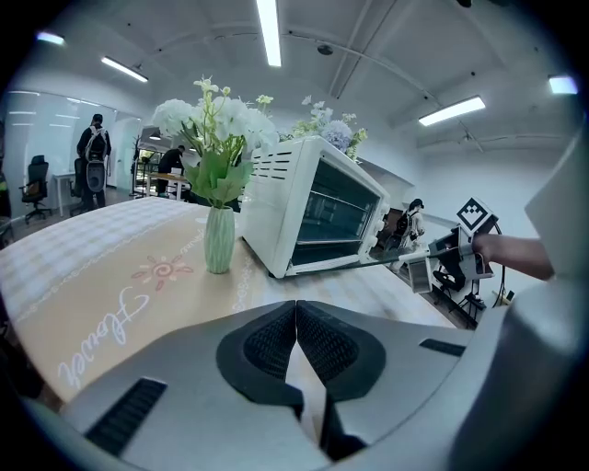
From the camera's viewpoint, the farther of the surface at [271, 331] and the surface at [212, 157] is the surface at [212, 157].
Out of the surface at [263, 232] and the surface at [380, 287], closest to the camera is the surface at [263, 232].
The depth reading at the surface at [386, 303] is 29.3 cm.
